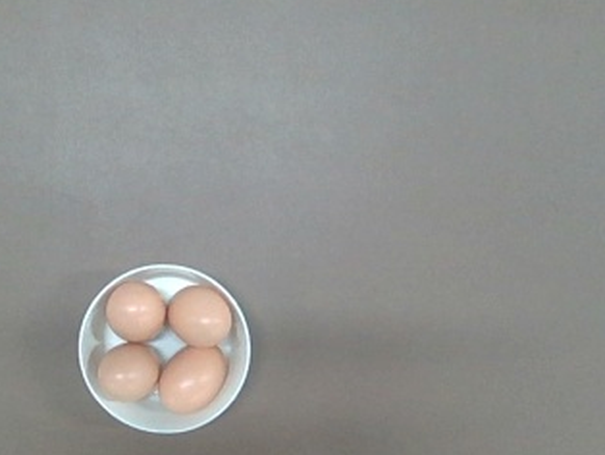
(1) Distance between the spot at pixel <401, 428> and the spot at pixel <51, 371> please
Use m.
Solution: Around 0.271 metres, point to point.
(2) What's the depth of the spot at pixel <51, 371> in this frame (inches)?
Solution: 21.1 inches or so.
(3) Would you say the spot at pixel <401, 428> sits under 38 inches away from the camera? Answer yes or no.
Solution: yes
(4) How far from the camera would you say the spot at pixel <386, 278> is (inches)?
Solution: Depth: 22.2 inches.
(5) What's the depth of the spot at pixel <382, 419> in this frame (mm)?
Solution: It's 569 millimetres away.
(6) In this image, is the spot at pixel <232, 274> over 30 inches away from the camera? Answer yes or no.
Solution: no
